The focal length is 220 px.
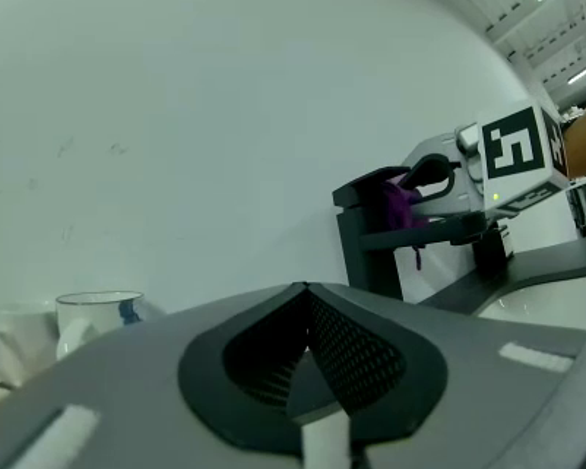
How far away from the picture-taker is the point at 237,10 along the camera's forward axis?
0.28m

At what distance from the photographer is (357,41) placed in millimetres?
389

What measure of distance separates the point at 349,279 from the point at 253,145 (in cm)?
20.4

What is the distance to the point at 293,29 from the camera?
1.059ft

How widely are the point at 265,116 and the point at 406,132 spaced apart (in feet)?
0.98

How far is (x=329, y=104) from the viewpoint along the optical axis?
0.32 meters

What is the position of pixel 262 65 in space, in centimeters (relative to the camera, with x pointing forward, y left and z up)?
(28.8, 5.5, 27.1)

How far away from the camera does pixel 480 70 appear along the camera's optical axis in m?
0.78

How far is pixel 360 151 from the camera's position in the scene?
33.0cm

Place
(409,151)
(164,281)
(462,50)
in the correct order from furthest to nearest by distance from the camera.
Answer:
(462,50) → (409,151) → (164,281)

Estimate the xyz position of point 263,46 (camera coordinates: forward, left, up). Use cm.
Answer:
(29.3, 5.8, 32.4)

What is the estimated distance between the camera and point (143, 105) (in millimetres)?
221

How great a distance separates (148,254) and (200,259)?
56 millimetres

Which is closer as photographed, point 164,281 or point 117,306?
point 117,306

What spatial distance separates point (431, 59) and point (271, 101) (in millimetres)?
716

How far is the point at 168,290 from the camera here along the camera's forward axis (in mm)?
221

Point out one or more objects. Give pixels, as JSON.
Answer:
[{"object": "faucet", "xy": [380, 231]}]

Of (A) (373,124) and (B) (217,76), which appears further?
(A) (373,124)
